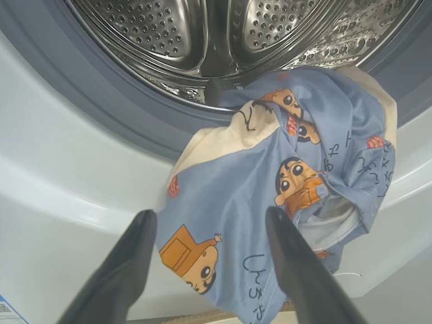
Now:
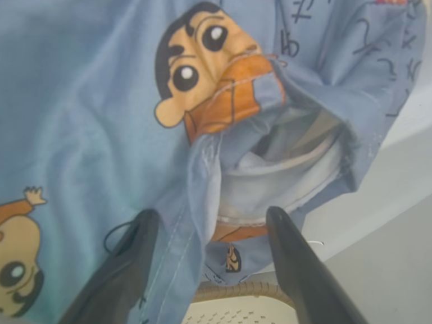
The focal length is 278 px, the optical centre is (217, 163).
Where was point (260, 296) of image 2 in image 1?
hidden
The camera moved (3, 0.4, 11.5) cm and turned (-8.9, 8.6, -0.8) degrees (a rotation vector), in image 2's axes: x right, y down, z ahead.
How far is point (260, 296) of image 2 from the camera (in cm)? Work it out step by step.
Same point in image 1: hidden, so can't triangulate
Estimated depth ≈ 23.6 cm
